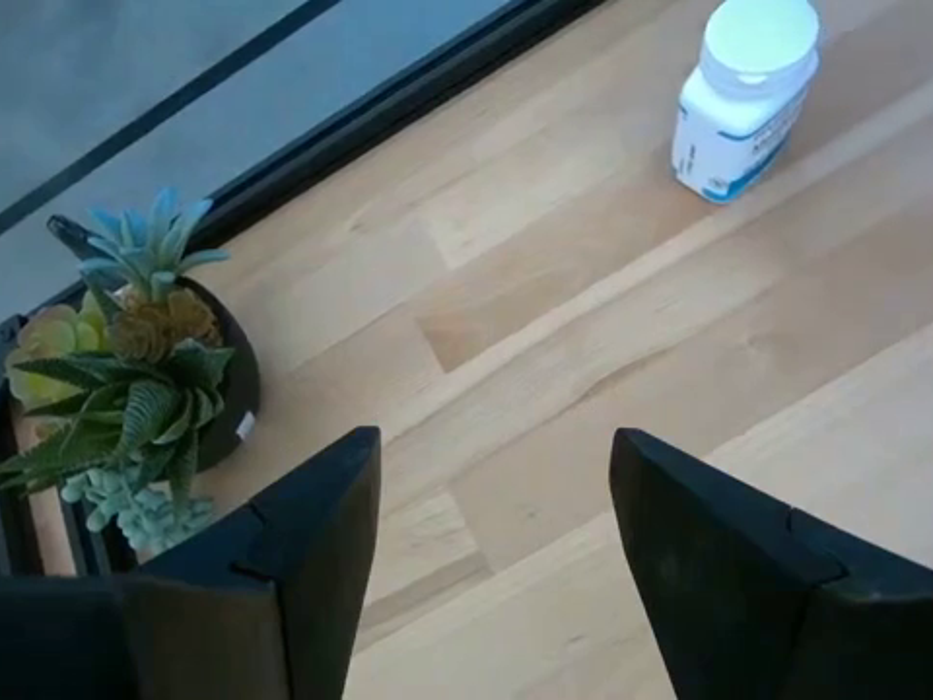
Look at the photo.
Query: After a vertical cut through the gripper's center, which piece, left or right, should I keep to get rid of the white cap at (759, 45)?
A. left B. right
Result: A
Query: If a plan requires the white cap at (759, 45) to be right of the gripper in the camera view, is that requirement met?
A. no B. yes
Result: B
